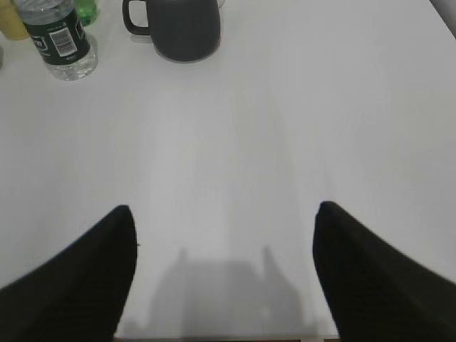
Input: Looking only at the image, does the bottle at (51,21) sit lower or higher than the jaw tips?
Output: higher
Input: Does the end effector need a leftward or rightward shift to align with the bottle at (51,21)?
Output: left
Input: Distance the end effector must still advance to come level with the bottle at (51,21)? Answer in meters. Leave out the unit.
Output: 0.289
